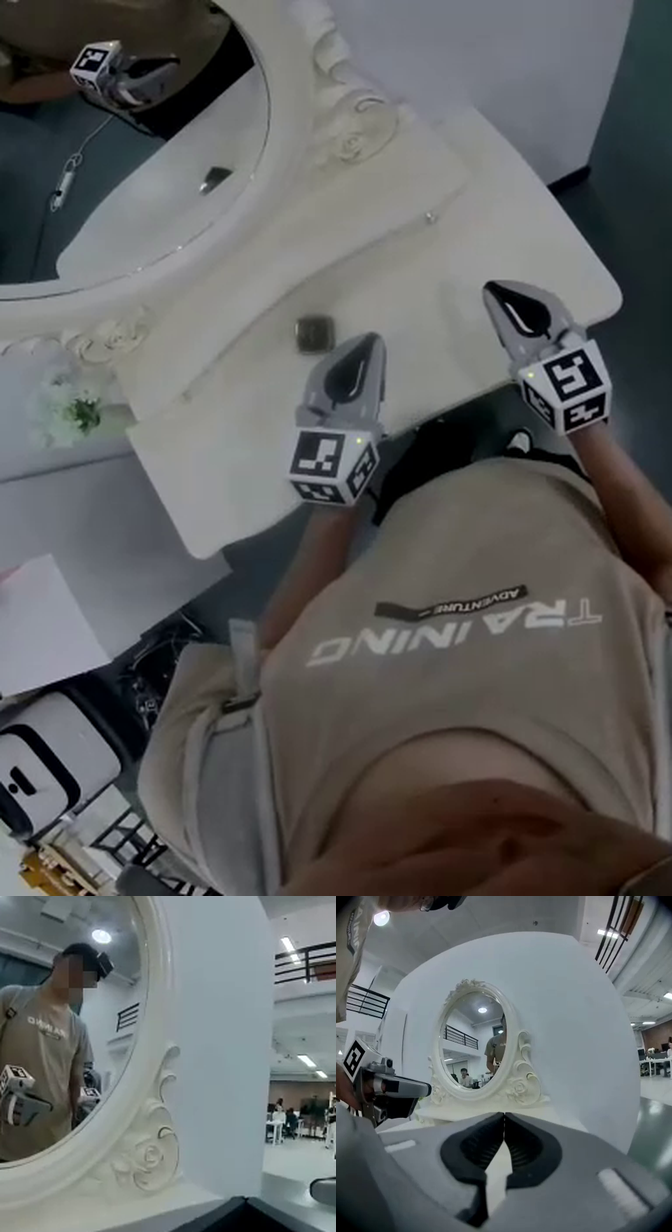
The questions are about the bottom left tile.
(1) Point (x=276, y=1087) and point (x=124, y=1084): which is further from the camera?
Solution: Point (x=276, y=1087)
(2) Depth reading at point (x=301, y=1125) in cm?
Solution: Around 388.2cm
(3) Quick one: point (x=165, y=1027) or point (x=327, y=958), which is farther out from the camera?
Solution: Point (x=327, y=958)
